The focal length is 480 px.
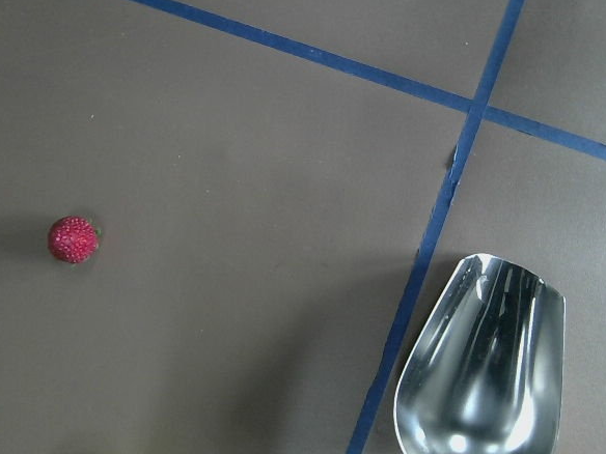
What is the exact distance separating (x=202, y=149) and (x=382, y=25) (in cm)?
15.4

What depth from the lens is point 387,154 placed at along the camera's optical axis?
0.33 m

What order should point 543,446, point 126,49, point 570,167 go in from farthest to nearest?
1. point 126,49
2. point 570,167
3. point 543,446

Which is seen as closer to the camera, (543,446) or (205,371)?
(543,446)

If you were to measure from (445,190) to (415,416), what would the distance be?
14.9cm

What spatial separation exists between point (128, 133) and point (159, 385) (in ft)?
0.59

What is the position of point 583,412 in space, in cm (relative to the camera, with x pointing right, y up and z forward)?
(18.6, -12.3, 31.8)

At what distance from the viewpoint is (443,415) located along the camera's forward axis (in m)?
0.30

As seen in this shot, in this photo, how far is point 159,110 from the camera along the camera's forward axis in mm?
343

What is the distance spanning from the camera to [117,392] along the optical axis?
1.101 ft

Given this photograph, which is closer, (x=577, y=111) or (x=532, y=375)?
(x=532, y=375)

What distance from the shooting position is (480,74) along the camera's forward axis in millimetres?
331

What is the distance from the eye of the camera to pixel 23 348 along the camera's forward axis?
0.34 meters

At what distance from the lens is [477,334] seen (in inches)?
12.13

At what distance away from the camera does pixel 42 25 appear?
0.35 meters

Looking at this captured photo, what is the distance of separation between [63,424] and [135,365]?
65 mm

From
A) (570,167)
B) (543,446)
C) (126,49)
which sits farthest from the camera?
(126,49)

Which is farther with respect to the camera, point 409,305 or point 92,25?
point 92,25

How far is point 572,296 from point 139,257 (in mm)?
297

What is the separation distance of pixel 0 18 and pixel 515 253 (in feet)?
1.34

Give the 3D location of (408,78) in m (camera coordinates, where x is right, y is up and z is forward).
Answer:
(0.073, 0.104, 0.333)

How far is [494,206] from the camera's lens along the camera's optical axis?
0.33 m

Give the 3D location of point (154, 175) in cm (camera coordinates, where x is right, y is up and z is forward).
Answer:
(-10.6, 3.7, 34.1)
